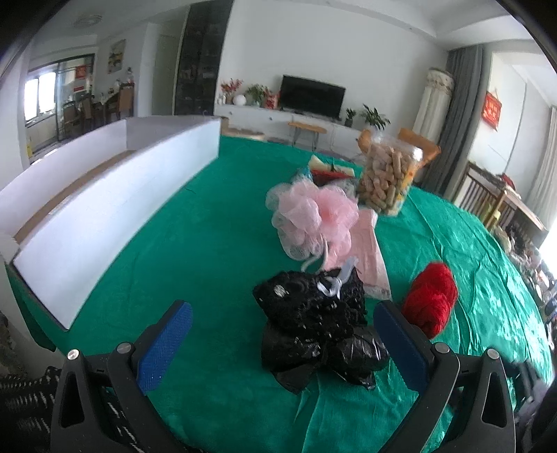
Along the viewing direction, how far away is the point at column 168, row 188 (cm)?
31.0 cm
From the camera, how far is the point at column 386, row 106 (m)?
2.336 m
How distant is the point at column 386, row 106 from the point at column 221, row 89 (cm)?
240.2 cm
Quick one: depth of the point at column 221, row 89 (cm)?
255.7 cm
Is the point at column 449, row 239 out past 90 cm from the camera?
Nope
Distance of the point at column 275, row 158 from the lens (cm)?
55.2 cm
